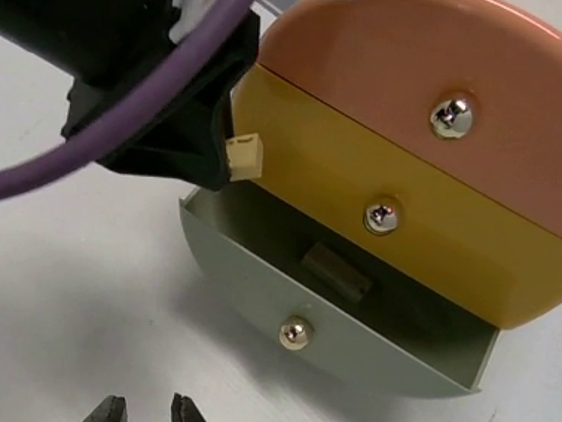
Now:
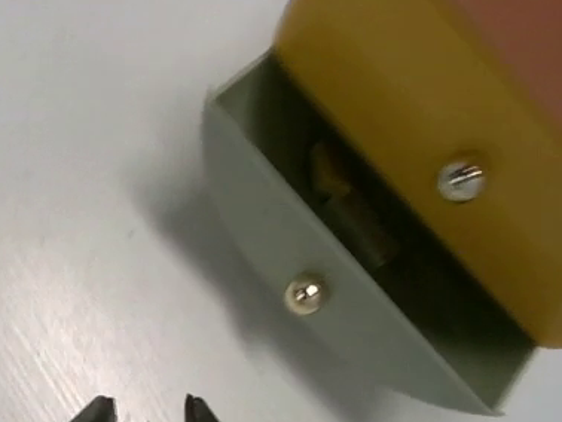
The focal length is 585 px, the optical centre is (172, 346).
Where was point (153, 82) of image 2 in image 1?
[145, 203]
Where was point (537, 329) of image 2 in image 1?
[495, 316]
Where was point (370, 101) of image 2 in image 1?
[301, 178]
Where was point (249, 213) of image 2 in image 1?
[234, 281]
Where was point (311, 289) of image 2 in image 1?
[297, 328]
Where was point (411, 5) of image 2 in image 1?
[303, 108]
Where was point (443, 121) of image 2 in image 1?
[355, 178]
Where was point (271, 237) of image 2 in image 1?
[256, 295]
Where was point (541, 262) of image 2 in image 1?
[468, 261]
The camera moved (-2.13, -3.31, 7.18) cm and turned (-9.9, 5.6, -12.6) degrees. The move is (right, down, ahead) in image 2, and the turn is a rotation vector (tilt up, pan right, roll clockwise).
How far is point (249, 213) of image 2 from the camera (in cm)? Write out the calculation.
Match in image 1: (234, 281)
Lens distortion: small
Corrected for the turn = (234, 281) rotated by (9.9, -5.6, 12.6) degrees = (202, 187)
Shift in x = 202 − 249 = -47 px
Pixels from centre = 202 − 172 = 30 px
Depth = (focal length × move right − pixels from centre × move ahead) ÷ shift = (585 × (-2.13) − 30 × 7.18) ÷ (-47) = (-1246.05 − 215.4) ÷ (-47) = -1461.45 ÷ (-47) = 31.1 cm
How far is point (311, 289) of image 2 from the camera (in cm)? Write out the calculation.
Match in image 1: (297, 328)
Lens distortion: small
Corrected for the turn = (297, 328) rotated by (9.9, -5.6, 12.6) degrees = (252, 249)
Shift in x = 252 − 311 = -59 px
Pixels from centre = 252 − 172 = 80 px
Depth = (focal length × move right − pixels from centre × move ahead) ÷ shift = (585 × (-2.13) − 80 × 7.18) ÷ (-59) = (-1246.05 − 574.4) ÷ (-59) = -1820.45 ÷ (-59) = 30.9 cm
